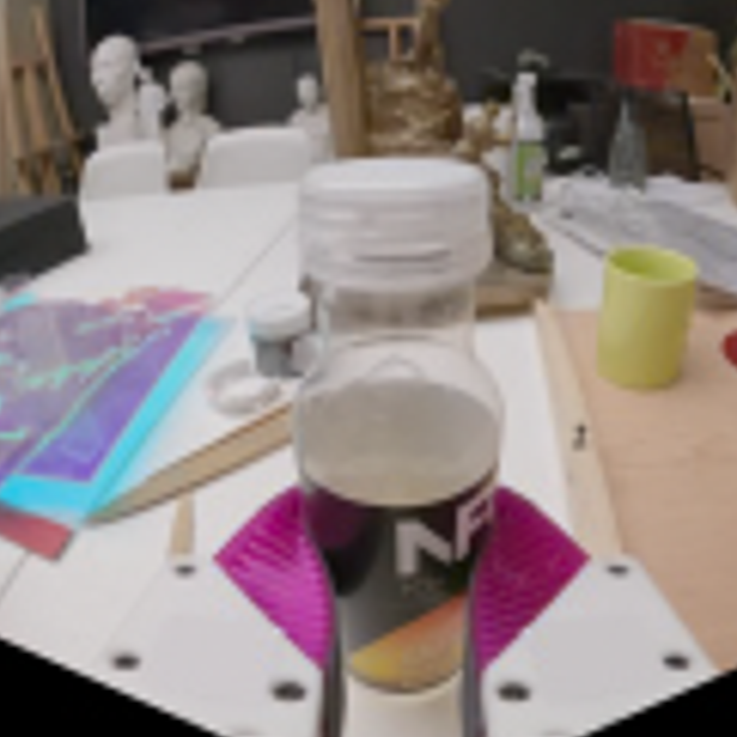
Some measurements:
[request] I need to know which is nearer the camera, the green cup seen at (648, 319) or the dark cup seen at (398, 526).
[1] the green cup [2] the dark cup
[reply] 2
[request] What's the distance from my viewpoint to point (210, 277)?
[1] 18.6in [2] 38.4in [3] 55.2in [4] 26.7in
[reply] 4
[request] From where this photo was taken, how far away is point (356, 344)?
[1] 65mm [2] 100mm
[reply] 2
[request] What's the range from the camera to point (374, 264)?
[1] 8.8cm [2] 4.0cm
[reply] 1
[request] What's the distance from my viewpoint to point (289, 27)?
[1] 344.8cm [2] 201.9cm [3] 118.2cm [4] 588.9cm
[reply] 2
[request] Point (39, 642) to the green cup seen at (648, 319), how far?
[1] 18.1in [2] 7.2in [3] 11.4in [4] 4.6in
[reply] 1
